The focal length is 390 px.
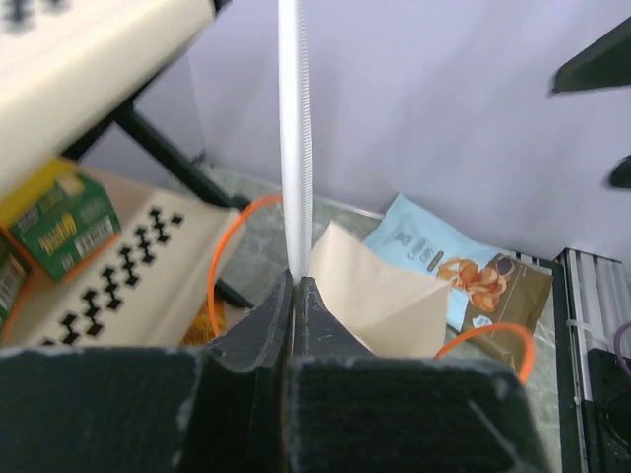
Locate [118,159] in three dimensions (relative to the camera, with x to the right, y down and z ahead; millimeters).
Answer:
(-302, -123, 593)

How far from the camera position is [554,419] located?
19.67 inches

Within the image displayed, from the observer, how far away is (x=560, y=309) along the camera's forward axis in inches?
23.97

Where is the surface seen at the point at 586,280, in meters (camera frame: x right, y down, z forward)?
(0.457, 0.070, 0.642)

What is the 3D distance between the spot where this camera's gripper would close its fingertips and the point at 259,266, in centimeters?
47.8

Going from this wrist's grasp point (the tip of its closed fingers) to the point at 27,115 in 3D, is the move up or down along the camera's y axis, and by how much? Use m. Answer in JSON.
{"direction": "up", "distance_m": 0.065}

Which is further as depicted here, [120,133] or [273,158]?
[273,158]

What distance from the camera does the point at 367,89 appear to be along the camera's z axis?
0.58 metres

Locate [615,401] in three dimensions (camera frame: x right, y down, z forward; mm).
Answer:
(388, 209, 492)

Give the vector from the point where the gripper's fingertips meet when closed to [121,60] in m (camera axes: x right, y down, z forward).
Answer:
(-0.085, -0.102, 0.030)

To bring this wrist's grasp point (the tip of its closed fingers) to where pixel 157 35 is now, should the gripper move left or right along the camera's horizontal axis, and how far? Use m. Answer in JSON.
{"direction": "left", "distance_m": 0.075}

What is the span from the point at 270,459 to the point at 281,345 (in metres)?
0.02

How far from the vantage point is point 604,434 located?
0.48m

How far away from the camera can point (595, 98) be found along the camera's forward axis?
49.5cm

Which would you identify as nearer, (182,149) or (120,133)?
(120,133)

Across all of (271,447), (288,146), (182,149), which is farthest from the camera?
(182,149)

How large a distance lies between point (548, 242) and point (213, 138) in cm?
65.8

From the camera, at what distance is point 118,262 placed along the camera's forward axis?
1.117 ft

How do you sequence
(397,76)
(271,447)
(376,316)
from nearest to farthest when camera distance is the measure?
(271,447)
(376,316)
(397,76)

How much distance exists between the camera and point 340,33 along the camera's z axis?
0.54 m

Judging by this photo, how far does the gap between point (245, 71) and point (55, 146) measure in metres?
0.53

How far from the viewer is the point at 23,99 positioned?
145 mm

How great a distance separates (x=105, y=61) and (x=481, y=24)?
0.47m

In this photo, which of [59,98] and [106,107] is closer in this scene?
[59,98]

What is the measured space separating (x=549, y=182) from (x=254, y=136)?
0.51m

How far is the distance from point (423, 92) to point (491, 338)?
1.193ft

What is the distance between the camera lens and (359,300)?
1.132 ft
